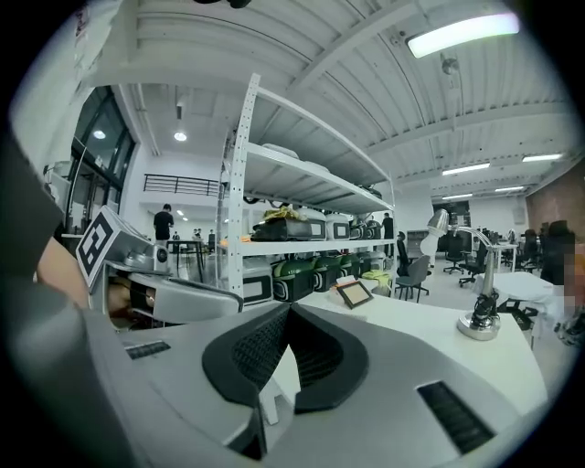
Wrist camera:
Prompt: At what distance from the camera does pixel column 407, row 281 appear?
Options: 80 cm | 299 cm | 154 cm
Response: 154 cm

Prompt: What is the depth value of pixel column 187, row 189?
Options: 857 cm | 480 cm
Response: 480 cm

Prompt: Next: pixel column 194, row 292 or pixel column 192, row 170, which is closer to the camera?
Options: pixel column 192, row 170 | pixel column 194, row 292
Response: pixel column 194, row 292

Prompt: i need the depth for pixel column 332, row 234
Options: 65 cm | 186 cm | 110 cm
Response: 110 cm

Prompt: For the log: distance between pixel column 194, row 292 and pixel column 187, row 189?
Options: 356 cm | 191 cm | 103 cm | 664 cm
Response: 664 cm

